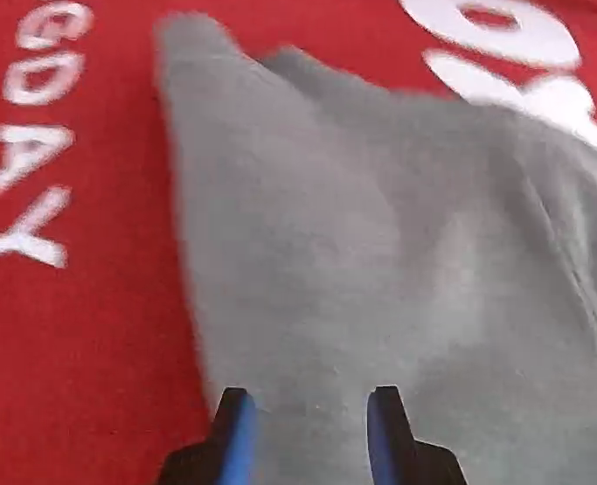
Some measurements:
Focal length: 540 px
Identify the one closer to the camera: the point at (325, 88) or the point at (315, 328).
The point at (315, 328) is in front.

From where this photo was taken, how far away is the point at (432, 31)?
It's about 11.5in away.

Say which is more distant from the camera: the point at (31, 124) or the point at (315, 366).
The point at (31, 124) is further away.

Between the point at (341, 294) and the point at (176, 408), how much farther out is the latter?
About 1.1in.

Let me check the distance from the point at (315, 366) to the point at (176, 408).
It's about 2.7in.

Based on this photo, what's the distance between the point at (31, 124) and the point at (325, 88)?
Roughly 5.1in in a straight line.

